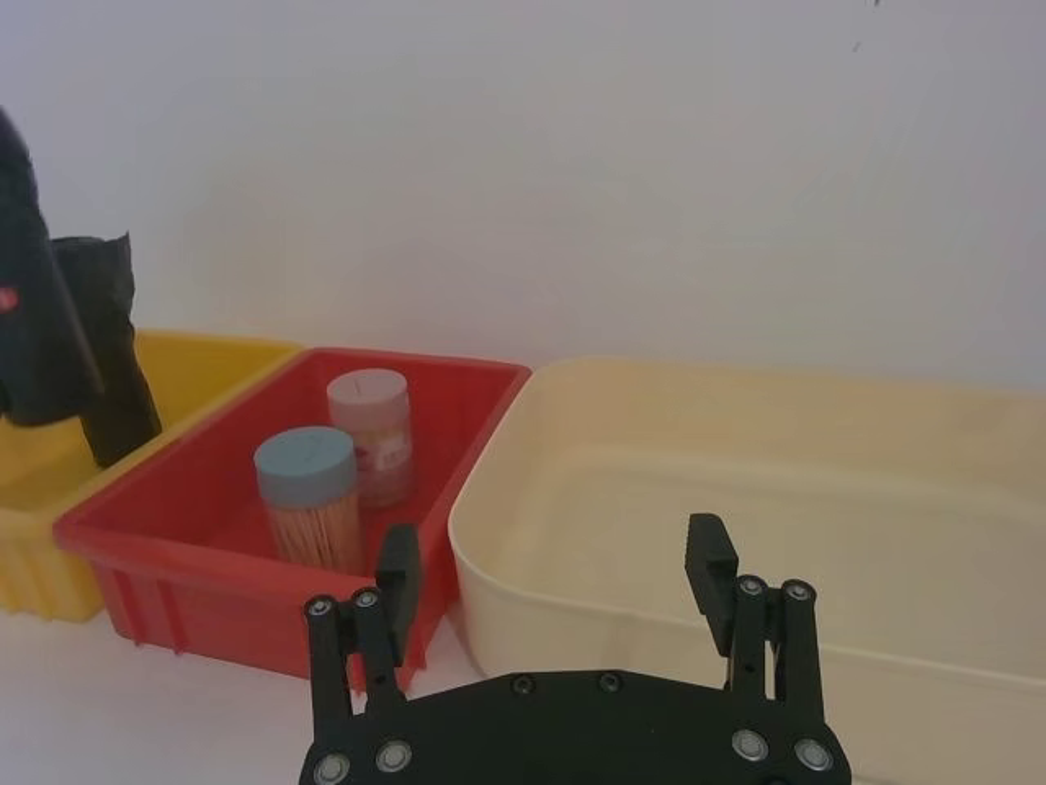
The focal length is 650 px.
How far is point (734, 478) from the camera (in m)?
0.445
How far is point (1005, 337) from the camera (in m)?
0.411
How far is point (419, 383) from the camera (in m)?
0.475
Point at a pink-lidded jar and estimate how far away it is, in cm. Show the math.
Location: (368, 399)
Edges: (364, 369), (381, 505)
Apparent span = √((381 - 364)² + (505 - 369)²) = 137 px
Physical span ≈ 8.8 cm
Distance = focal length · physical span / apparent span = 650 · 8.8 / 137 = 41.8 cm
